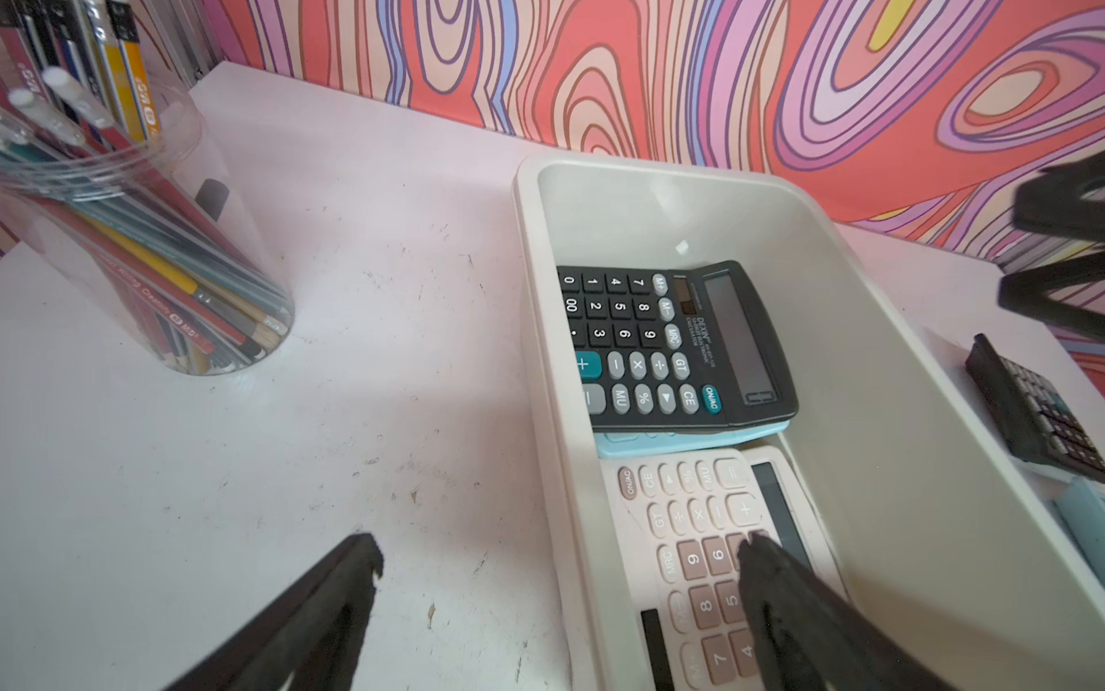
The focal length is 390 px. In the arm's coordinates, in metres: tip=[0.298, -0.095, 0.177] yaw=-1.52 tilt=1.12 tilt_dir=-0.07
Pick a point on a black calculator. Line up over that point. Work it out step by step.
Black calculator: at (681, 363)
Spot straight below the gripper: (486, 607)
Error right in the image ≈ 0.102 m
Error up in the image ≈ 0.118 m
Image right, in the arm's axes = (cos(yaw), sin(yaw)) = (cos(-1.52), sin(-1.52)) = (0.051, -0.999)
Image up, in the arm's axes = (-sin(yaw), cos(yaw)) = (0.999, 0.051)
Move = error right · image right + error up · image up = 0.102 · (0.051, -0.999) + 0.118 · (0.999, 0.051) = (0.123, -0.096) m
New position = tip + move = (0.298, -0.095) + (0.123, -0.096) = (0.421, -0.191) m
Length of the move = √(0.123² + (-0.096)²) = 0.156 m
Lined up before moving (within 0.02 m)? 0.156 ≥ 0.02, so no
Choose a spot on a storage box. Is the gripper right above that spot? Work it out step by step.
Storage box: at (964, 572)
Spot straight below the gripper: (486, 607)
Error right in the image ≈ 0.221 m
Error up in the image ≈ 0.009 m
Image right, in the arm's axes = (cos(yaw), sin(yaw)) = (cos(-1.52), sin(-1.52)) = (0.051, -0.999)
Image up, in the arm's axes = (-sin(yaw), cos(yaw)) = (0.999, 0.051)
Move = error right · image right + error up · image up = 0.221 · (0.051, -0.999) + 0.009 · (0.999, 0.051) = (0.020, -0.220) m
New position = tip + move = (0.298, -0.095) + (0.020, -0.220) = (0.318, -0.315) m
Length of the move = √(0.020² + (-0.220)²) = 0.221 m
Lined up (within 0.02 m)? 0.221 ≥ 0.02, so no
